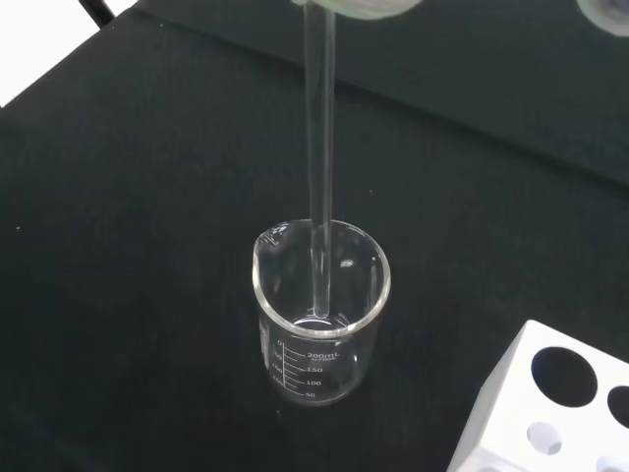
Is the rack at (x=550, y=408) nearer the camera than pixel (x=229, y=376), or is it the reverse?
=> The rack at (x=550, y=408)
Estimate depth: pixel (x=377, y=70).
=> Approx. 54.1 centimeters
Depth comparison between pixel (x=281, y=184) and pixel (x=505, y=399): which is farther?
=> Pixel (x=281, y=184)
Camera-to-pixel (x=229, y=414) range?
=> Approx. 34.8 centimeters
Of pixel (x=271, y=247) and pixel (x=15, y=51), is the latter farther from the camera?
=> Yes
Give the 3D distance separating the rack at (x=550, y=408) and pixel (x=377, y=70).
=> Approx. 35.8 centimeters
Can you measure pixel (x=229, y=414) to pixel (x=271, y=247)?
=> Approx. 10.7 centimeters
